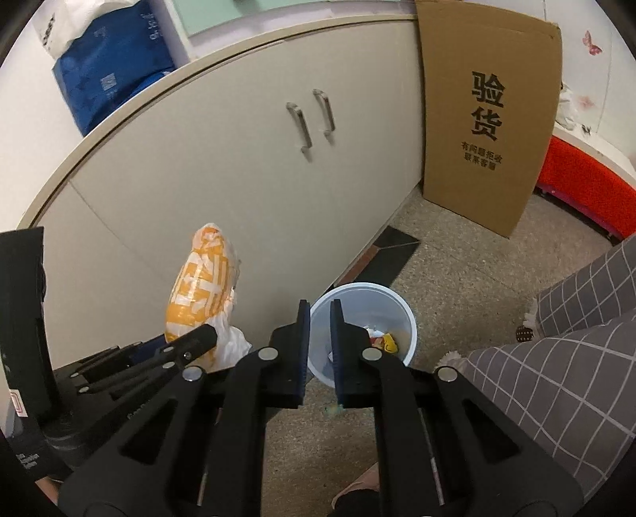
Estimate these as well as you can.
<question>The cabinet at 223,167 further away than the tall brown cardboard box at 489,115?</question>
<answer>Nope.</answer>
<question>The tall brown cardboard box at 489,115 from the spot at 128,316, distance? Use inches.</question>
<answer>38.6 inches.</answer>
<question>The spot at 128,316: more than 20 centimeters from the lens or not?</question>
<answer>Yep.</answer>
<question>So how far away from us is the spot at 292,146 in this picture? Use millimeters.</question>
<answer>414 millimeters.</answer>
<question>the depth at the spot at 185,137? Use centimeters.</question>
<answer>26.9 centimeters.</answer>
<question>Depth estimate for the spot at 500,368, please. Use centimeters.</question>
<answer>19.3 centimeters.</answer>
